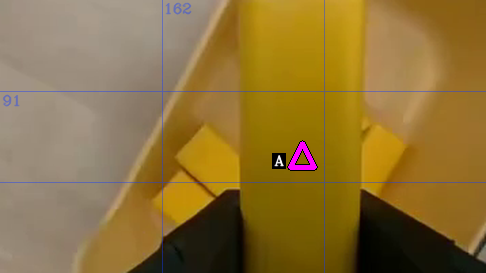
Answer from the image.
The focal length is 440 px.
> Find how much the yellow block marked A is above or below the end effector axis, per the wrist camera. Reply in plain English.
Looks like 0.022 m up.
